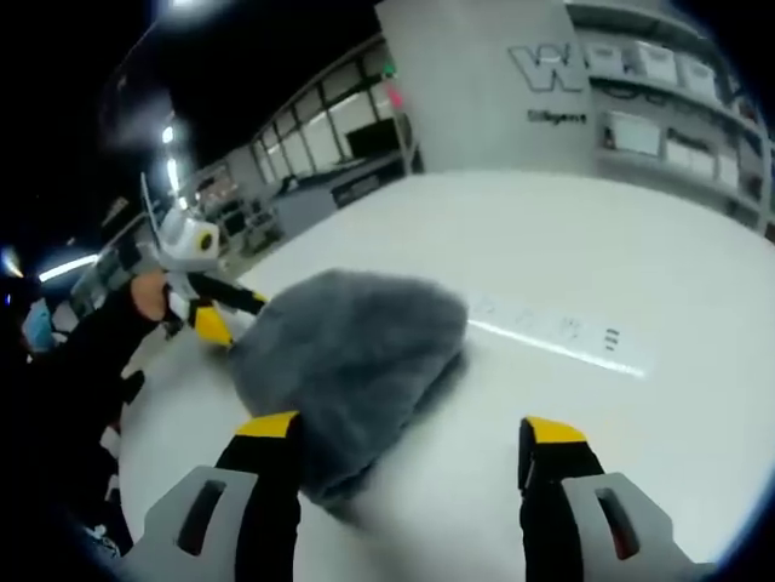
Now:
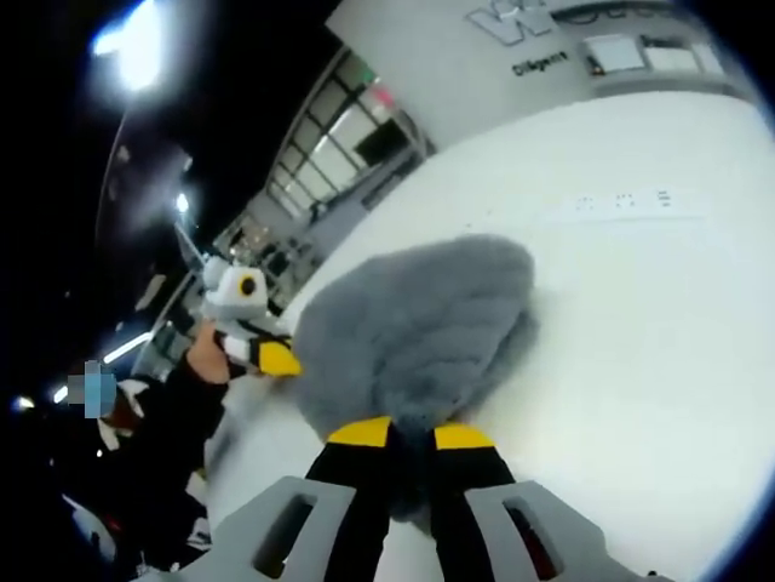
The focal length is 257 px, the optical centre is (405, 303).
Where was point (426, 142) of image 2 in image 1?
[416, 155]
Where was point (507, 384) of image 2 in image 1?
[378, 484]
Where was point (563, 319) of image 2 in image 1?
[447, 445]
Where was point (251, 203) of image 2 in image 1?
[232, 153]
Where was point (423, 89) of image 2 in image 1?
[434, 101]
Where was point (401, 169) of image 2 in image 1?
[382, 171]
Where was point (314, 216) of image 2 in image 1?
[283, 189]
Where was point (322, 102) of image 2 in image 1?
[336, 78]
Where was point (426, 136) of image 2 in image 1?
[418, 149]
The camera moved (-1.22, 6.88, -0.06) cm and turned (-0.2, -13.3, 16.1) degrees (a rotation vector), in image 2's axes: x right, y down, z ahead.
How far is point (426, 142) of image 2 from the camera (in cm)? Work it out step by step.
In image 1: (416, 155)
Lens distortion: too large to triangulate
Estimated depth: about 225.9 cm
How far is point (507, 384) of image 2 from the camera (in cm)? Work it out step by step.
In image 1: (378, 484)
Lens distortion: too large to triangulate
Estimated depth: about 13.8 cm
